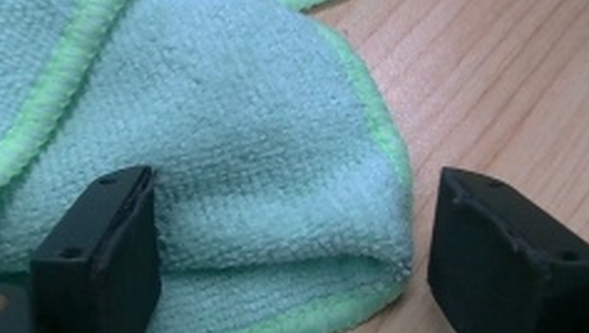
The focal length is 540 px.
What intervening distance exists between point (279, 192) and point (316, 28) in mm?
37

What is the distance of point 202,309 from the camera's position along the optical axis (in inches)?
4.18

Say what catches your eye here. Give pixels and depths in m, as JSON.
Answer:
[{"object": "cloth", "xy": [257, 115], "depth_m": 0.113}]

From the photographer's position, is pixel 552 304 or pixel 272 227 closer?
pixel 552 304

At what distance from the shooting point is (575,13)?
0.156 m

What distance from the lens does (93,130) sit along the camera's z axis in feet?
0.337

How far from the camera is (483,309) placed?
0.083 meters

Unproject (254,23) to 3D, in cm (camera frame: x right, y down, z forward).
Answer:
(-0.8, -2.8, 11.1)

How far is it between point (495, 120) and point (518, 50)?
24 millimetres

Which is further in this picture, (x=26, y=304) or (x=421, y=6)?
(x=421, y=6)

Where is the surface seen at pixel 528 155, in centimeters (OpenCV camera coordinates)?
(5.5, -0.2, 13.1)

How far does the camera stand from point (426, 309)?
11.1 centimetres

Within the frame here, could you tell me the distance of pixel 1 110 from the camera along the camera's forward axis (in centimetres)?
10.5

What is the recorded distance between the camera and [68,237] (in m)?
0.072

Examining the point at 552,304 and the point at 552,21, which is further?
the point at 552,21

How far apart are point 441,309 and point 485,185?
0.027 meters

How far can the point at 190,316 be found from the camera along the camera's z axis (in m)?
0.105

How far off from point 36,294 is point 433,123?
0.099 m
